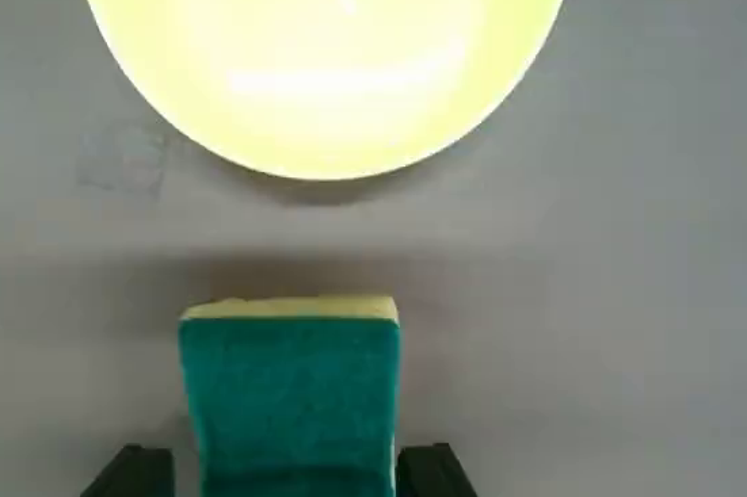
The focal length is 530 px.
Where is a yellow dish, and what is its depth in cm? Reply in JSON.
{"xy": [308, 69], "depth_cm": 16.7}
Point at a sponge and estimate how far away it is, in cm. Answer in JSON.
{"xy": [289, 377], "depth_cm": 16.0}
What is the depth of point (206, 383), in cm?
16.1
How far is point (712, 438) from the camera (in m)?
0.196
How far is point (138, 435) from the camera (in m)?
0.197
